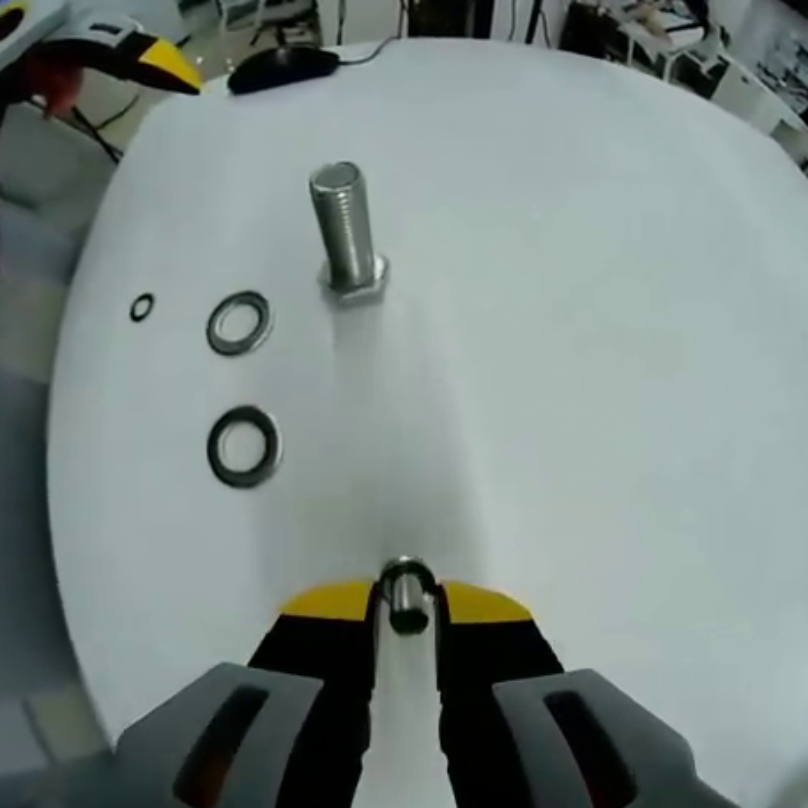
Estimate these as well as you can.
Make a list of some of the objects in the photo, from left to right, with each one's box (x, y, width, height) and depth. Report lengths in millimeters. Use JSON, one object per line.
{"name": "small black ring", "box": [129, 293, 25, 31], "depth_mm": 175}
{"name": "metal washer ring", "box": [207, 405, 76, 85], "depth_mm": 148}
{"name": "metal washer ring", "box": [207, 290, 65, 67], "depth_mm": 170}

